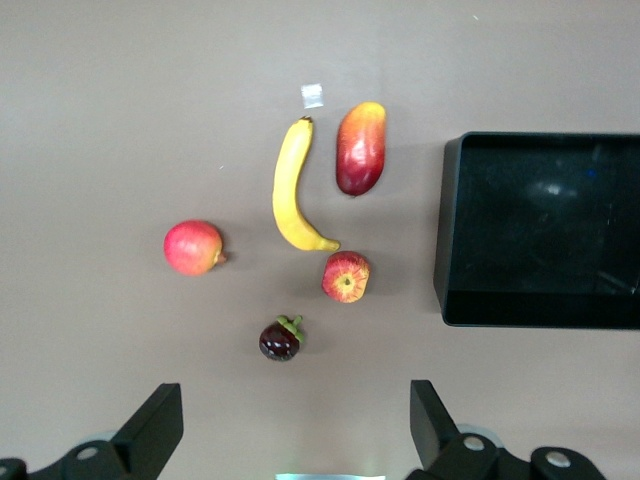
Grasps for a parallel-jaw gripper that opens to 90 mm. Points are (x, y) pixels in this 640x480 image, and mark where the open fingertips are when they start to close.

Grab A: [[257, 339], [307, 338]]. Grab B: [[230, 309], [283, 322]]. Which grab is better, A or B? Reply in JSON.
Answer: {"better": "A", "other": "finger_hits_object"}

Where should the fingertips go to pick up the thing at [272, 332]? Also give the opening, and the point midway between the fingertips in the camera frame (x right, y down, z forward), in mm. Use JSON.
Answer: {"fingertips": [[255, 330], [308, 344]], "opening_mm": 84, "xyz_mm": [-63, 143, 595]}

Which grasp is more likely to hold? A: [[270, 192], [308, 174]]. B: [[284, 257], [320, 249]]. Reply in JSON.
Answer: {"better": "A", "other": "finger_hits_object"}

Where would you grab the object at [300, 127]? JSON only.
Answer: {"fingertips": [[268, 199], [306, 191]]}

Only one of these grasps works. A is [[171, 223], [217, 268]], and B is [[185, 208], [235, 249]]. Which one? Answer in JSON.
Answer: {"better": "A", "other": "slips"}

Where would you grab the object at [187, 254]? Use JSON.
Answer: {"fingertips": [[173, 221], [215, 270]]}

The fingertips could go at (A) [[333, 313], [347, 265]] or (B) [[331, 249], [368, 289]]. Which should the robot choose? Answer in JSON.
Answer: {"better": "B", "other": "finger_hits_object"}

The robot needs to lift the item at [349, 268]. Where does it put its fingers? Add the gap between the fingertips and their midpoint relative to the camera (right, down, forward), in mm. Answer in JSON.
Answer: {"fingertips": [[317, 268], [372, 280]], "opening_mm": 80, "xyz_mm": [31, 42, 549]}

